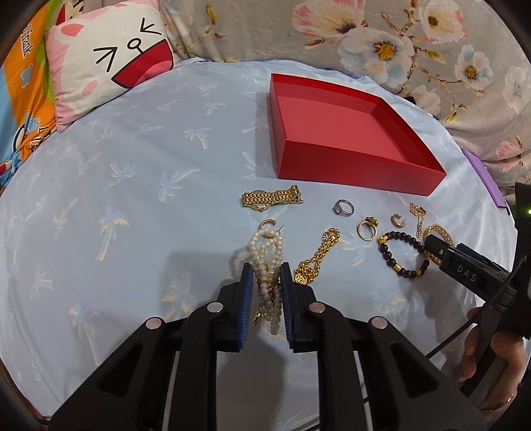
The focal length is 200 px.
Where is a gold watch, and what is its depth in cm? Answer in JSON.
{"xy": [270, 199], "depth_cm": 18.7}
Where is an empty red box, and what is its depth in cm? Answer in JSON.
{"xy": [348, 168], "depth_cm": 20.0}
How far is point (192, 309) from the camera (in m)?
0.13
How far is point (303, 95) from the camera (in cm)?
34.4
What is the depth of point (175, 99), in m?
0.31
